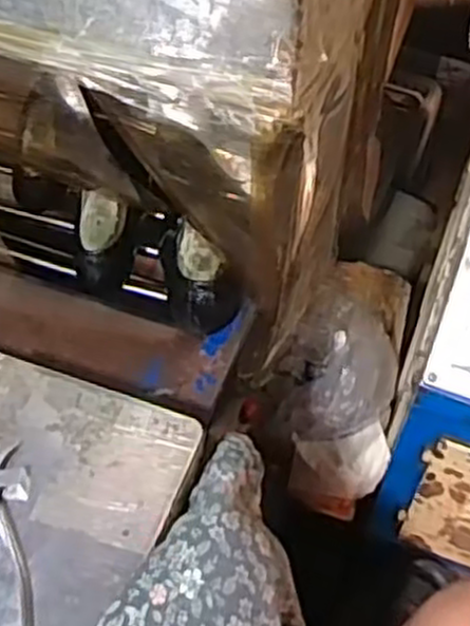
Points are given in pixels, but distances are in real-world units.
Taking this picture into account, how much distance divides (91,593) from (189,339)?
0.30 metres

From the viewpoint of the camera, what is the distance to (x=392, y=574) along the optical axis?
121.0 cm

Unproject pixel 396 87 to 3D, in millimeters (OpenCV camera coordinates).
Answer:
(343, -480, 1699)

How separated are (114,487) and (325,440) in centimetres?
52.0

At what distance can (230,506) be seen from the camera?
0.69 metres

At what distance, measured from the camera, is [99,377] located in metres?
0.87

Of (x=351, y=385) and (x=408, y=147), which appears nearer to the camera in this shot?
(x=351, y=385)

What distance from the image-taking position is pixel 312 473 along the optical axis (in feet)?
3.75

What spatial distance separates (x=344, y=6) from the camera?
630mm

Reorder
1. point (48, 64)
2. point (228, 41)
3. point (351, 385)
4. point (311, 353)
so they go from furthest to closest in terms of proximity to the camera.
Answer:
point (311, 353), point (351, 385), point (48, 64), point (228, 41)

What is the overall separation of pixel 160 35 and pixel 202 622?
427 millimetres

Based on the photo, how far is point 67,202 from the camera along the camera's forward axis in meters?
1.00

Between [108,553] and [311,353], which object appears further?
[311,353]

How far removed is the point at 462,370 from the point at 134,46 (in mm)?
531

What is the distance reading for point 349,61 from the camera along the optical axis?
0.68m

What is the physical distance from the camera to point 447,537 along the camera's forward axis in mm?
1156

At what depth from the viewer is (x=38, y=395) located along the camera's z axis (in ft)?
2.49

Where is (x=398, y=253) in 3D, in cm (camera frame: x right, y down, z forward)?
(31.3, -11.5, 156.6)

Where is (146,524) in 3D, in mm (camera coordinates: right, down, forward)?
(-73, 172, 688)

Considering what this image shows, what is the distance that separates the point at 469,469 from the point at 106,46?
0.67m

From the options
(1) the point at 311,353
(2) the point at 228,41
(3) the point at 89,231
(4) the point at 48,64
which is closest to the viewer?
(2) the point at 228,41

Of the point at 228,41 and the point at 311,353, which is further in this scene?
the point at 311,353

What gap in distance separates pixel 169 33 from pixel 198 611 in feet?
1.38
